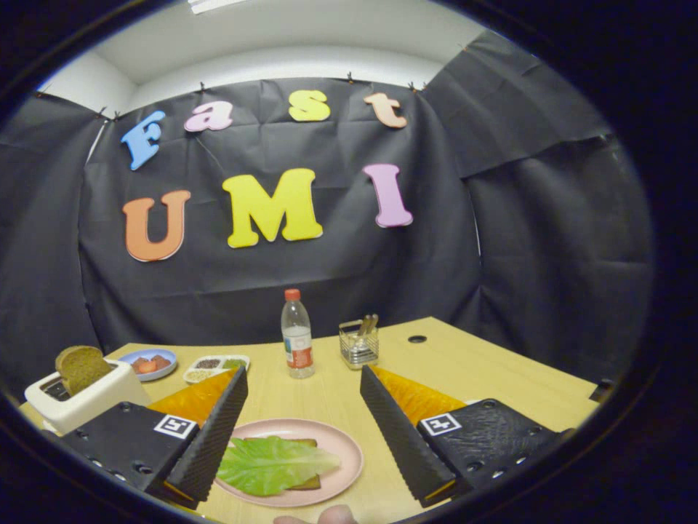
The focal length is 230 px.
Is the camera more than 9.2 inches away from the surface at (374, 354)? (Y/N)
Y
What's the spatial distance between the surface at (284, 247) and the surface at (432, 243) (inches)?
Somewhere around 24.6 inches.
Say whether the surface at (254, 103) is located less than 64 inches from the camera that shot this. (Y/N)
Y
I want to know how far the surface at (250, 392) is from the camera. Give it in inches.
15.0 inches.
Please verify whether the lens is less than 50 inches from the surface at (284, 247). (Y/N)
Y
Please report the distance between the lens and the surface at (379, 254). Give it in inches.
I'd say 36.5 inches.
What's the depth to the surface at (321, 252) (inches)?
That's 33.9 inches.
